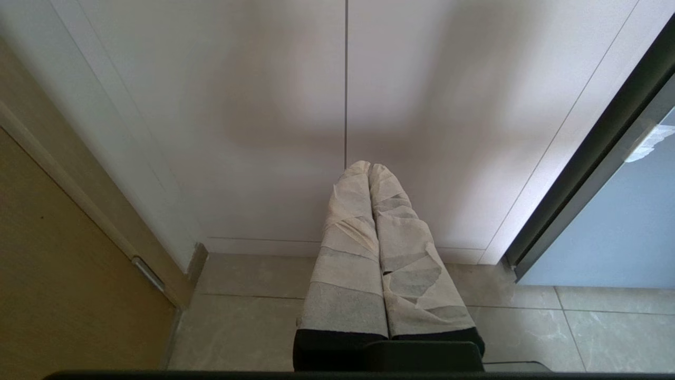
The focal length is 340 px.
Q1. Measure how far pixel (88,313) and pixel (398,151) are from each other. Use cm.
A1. 71.2 cm.

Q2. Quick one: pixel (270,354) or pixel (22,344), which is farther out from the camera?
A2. Pixel (270,354).

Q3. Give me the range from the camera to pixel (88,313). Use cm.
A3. 65.2 cm.

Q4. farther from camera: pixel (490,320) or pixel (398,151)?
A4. Pixel (490,320).

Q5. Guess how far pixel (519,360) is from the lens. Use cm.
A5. 97.4 cm.

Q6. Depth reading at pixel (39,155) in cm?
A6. 51.8 cm.

